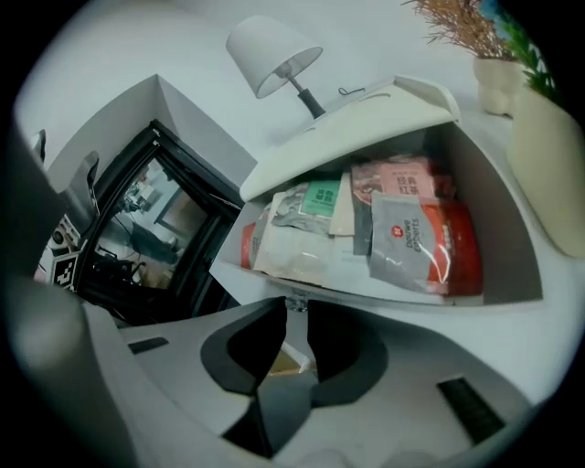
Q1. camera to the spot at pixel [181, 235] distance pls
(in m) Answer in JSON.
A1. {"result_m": 1.203}

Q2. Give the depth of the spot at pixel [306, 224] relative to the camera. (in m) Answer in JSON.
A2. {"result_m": 0.116}

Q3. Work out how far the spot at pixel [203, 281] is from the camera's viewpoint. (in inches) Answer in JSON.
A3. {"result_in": 35.3}

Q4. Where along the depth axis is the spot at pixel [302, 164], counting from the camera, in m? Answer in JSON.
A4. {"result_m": 0.121}

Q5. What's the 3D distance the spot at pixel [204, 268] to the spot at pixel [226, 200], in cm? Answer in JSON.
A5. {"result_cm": 60.6}

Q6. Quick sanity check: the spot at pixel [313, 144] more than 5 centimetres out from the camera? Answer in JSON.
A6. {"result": true}

